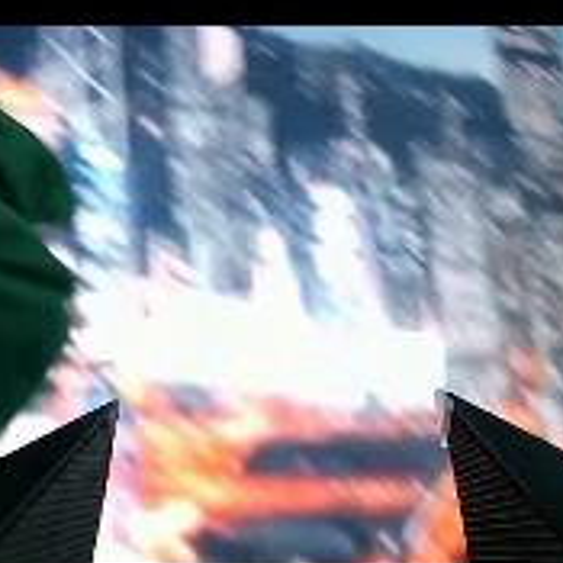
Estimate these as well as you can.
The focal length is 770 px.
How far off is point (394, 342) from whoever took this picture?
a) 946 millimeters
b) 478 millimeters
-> b
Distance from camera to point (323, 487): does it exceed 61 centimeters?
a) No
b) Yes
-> a
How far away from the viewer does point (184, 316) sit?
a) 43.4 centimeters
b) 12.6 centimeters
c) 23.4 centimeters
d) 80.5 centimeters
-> a
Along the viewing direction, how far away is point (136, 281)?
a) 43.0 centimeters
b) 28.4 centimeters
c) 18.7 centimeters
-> a
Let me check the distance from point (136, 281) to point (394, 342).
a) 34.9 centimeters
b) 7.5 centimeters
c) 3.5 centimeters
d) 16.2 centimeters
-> d
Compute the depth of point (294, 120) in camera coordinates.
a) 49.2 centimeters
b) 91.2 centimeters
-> a
